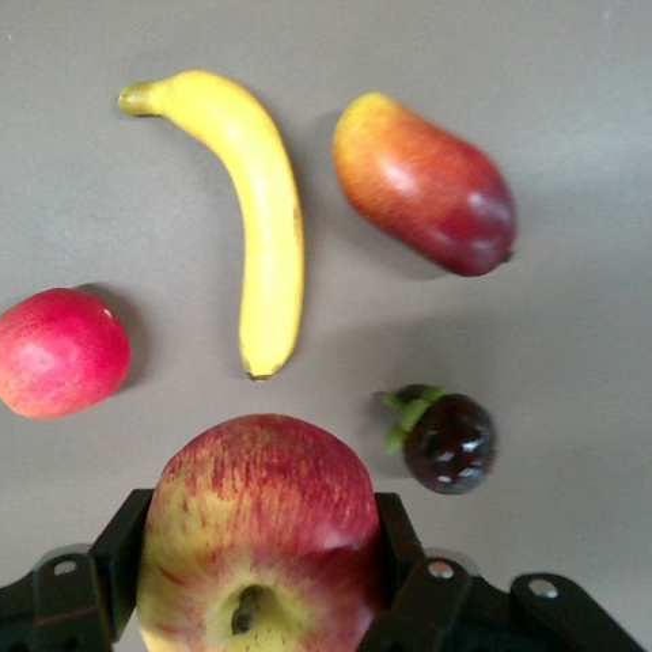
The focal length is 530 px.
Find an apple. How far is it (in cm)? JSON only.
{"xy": [261, 553], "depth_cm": 12.0}
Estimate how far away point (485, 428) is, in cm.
31.1
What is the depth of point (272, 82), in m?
0.316
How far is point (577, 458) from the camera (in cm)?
36.1
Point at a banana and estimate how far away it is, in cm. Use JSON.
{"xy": [209, 107], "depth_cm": 28.9}
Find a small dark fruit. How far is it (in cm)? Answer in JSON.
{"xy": [446, 431], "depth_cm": 30.7}
